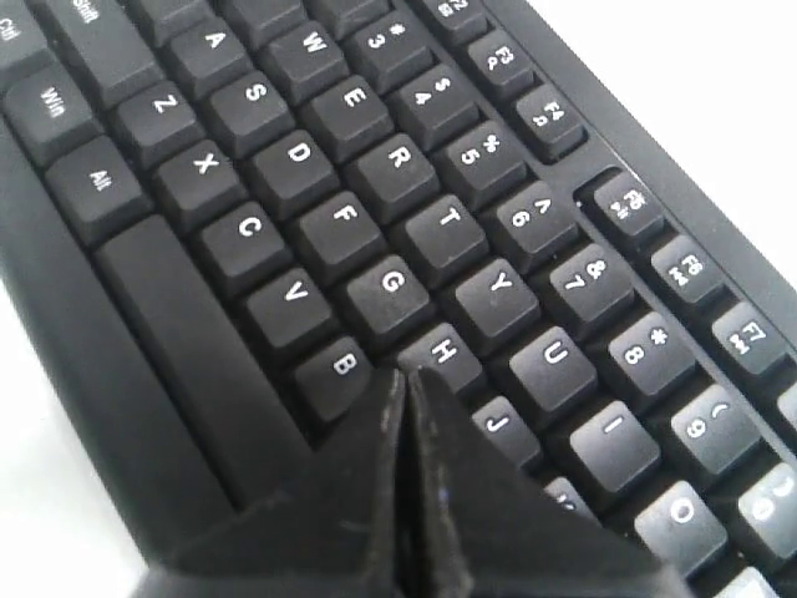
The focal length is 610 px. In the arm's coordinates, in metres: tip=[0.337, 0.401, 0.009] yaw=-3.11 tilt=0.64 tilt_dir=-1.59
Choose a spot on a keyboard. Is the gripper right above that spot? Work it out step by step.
Keyboard: at (272, 199)
Spot straight below the gripper: (404, 447)
Gap right in the image ≈ -0.030 m
Gap up in the image ≈ 0.053 m
Image right, in the arm's axes = (cos(yaw), sin(yaw)) = (cos(-3.11), sin(-3.11)) = (-1.000, -0.032)
Image up, in the arm's axes = (-sin(yaw), cos(yaw)) = (0.032, -1.000)
Move = gap right × image right + gap up × image up = -0.030 × (-1.000, -0.032) + 0.053 × (0.032, -1.000) = (0.032, -0.052) m
Goal = tip + move = (0.337, 0.401) + (0.032, -0.052) = (0.369, 0.349) m
Length of the move = √(0.032² + (-0.052)²) = 0.061 m
Lined up (within 0.02 m)? 0.061 ≥ 0.02, so no
